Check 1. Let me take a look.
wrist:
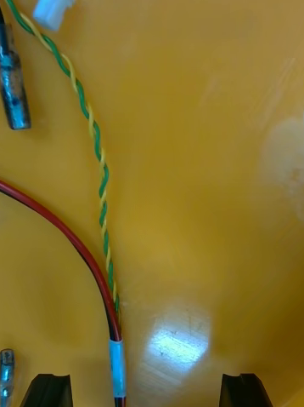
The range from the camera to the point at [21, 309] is 10.5 centimetres.
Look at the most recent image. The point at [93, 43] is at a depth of 7.7 centimetres.
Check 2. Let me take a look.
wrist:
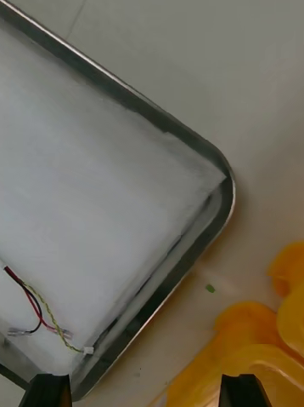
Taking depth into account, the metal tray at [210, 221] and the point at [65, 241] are 12.0 centimetres apart.
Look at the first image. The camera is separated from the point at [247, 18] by 7.5 centimetres.
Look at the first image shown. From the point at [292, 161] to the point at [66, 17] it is 6.3 centimetres.
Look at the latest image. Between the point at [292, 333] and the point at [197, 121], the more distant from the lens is the point at [197, 121].
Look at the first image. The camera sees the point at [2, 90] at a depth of 7.7 centimetres.
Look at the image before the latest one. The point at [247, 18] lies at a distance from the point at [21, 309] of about 10.2 centimetres.
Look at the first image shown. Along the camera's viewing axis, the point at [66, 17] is 7.6 centimetres out.
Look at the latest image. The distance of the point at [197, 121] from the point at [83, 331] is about 19.6 centimetres.
